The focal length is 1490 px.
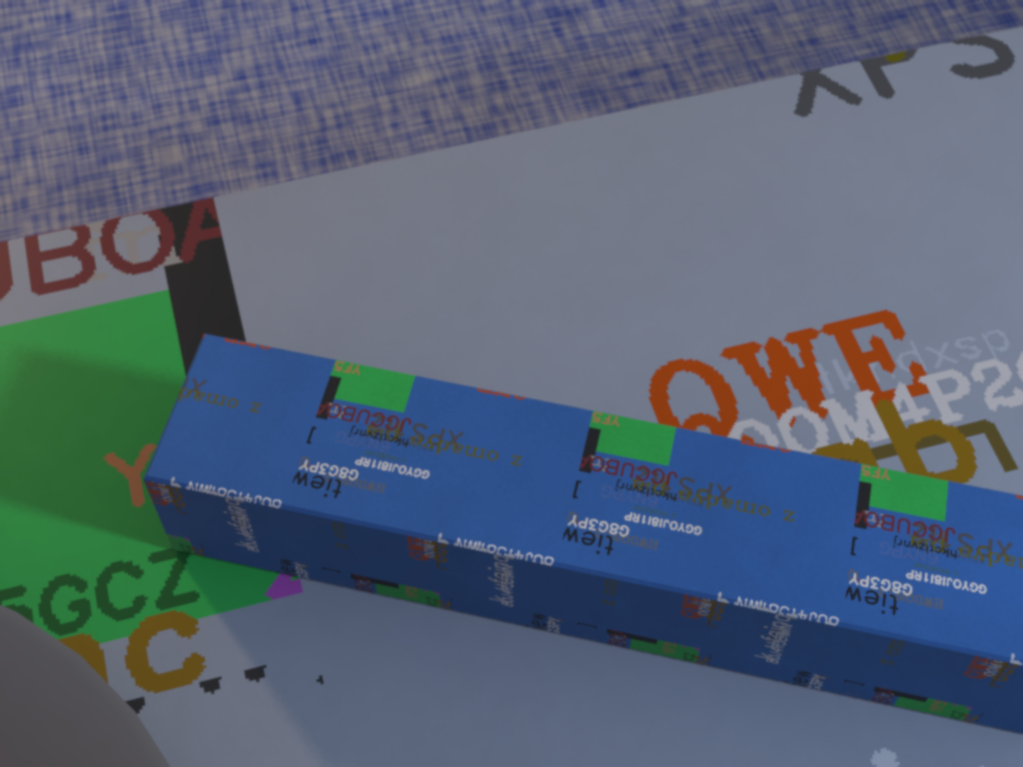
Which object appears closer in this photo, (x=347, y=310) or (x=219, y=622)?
(x=219, y=622)

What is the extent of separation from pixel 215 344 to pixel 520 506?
8.3 centimetres

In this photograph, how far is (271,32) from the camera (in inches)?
55.23

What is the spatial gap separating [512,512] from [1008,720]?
120mm

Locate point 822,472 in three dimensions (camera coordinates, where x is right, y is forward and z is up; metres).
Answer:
(0.069, 0.330, -0.020)

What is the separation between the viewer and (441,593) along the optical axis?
0.34m

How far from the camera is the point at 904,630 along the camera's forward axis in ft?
1.02

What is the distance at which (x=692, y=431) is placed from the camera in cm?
33.6

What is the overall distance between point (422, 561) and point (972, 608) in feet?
0.39

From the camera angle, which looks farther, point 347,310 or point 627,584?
point 347,310

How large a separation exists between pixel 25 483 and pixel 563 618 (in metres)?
0.14

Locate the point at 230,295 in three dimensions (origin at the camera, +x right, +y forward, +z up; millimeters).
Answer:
(-76, 401, 24)

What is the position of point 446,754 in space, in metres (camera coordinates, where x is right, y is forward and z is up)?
(-0.015, 0.333, -0.083)

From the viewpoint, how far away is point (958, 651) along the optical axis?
0.31m

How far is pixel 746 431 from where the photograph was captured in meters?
0.38

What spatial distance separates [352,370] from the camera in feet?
1.13

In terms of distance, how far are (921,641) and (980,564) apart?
2.3 cm

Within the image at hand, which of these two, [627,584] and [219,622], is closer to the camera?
[627,584]

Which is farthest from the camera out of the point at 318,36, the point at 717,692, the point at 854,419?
the point at 318,36

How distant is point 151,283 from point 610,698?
0.552 ft

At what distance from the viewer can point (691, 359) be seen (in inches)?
15.36

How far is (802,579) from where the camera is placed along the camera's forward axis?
316 millimetres

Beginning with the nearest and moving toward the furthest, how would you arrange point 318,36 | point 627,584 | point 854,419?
point 627,584 < point 854,419 < point 318,36
